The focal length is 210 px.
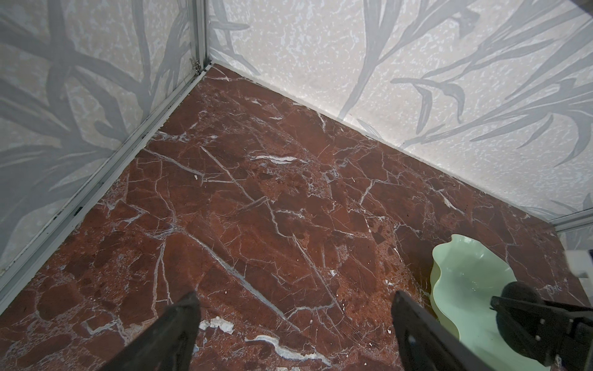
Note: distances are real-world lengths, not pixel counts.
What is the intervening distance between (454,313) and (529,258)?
360 millimetres

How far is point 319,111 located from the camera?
1.791ft

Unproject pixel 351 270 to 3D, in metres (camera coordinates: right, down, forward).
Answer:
(0.100, 0.142, 0.369)

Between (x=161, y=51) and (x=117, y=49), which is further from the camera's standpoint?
(x=161, y=51)

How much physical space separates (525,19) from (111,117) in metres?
0.733

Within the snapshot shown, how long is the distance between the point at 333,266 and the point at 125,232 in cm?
31.9

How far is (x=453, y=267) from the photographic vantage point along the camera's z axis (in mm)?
429

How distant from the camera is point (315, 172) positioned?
1.465 feet

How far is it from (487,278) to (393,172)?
0.272 meters

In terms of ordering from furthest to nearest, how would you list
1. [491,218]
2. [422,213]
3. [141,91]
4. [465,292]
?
[491,218] → [422,213] → [465,292] → [141,91]

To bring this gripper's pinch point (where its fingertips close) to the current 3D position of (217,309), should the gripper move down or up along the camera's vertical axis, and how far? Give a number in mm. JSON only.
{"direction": "down", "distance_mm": 107}

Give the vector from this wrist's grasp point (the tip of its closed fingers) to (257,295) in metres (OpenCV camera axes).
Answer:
(-0.055, 0.100, 0.210)

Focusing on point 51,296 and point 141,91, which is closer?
point 51,296

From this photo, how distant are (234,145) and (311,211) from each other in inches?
7.67

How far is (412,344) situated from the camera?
79 millimetres

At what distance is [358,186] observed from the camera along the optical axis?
0.468 m

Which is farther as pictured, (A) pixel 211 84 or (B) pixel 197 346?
(A) pixel 211 84

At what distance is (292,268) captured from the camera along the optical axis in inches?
13.30

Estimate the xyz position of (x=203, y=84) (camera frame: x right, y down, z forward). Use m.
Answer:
(-0.203, -0.208, 0.461)

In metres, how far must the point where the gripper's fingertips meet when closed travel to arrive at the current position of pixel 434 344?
0.053

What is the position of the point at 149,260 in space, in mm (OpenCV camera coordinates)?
(-198, 95, 282)

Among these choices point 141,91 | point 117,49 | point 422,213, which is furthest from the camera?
point 422,213

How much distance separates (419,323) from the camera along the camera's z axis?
7.3 centimetres

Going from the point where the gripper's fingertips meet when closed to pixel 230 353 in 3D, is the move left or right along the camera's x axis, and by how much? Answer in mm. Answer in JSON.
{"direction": "left", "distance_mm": 82}

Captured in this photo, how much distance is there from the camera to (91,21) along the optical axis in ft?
0.883

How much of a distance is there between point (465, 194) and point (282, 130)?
541 millimetres

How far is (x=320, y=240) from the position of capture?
0.377 meters
